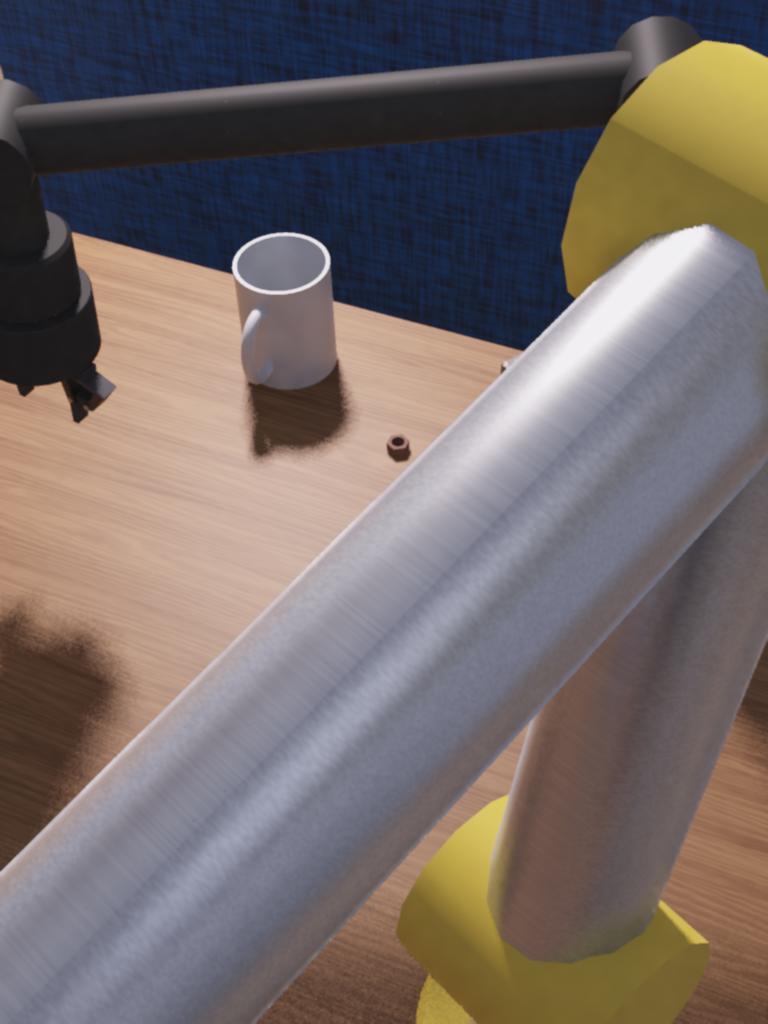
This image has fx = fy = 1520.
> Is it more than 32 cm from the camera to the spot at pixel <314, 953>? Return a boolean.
true
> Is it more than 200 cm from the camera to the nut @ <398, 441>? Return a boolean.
false
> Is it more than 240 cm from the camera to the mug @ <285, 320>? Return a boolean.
false
